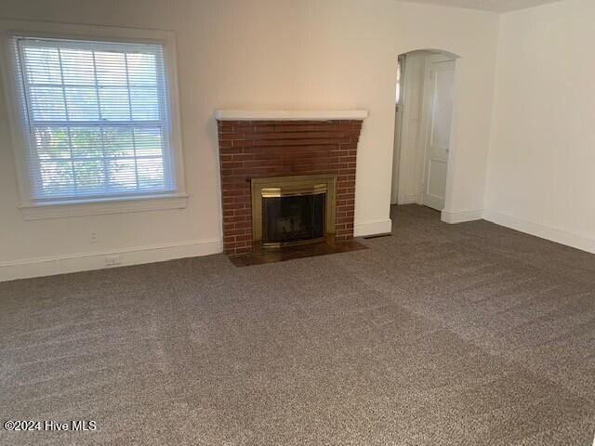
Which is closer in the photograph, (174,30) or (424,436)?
(424,436)

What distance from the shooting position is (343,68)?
4.53 metres

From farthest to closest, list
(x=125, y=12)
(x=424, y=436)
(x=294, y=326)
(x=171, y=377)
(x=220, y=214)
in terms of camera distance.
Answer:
(x=220, y=214) > (x=125, y=12) > (x=294, y=326) > (x=171, y=377) > (x=424, y=436)

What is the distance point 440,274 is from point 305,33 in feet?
8.86

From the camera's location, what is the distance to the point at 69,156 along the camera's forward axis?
12.2 ft

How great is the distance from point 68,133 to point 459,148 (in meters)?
4.43

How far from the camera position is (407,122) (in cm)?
645

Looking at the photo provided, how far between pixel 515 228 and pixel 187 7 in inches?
177

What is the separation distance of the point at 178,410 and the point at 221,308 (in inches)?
44.4

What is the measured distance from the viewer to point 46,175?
3699 mm

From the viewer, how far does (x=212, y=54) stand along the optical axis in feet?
13.0

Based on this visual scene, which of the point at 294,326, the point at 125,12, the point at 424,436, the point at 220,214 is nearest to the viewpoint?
the point at 424,436

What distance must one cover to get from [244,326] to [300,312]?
1.47 ft

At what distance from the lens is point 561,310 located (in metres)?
3.18

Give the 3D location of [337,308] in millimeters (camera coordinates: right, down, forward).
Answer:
(301, 648, 3230)

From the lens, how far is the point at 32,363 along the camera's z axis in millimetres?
2529

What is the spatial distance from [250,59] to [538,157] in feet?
11.4

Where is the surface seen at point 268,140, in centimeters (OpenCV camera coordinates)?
(-29, -83, 427)

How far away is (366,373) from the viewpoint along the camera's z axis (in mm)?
2416

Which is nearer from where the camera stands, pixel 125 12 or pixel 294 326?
pixel 294 326

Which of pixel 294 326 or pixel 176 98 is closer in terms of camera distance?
pixel 294 326

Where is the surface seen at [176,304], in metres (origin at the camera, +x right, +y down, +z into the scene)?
(-0.94, 0.63, 3.30)

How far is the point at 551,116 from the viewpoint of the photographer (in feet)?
15.5
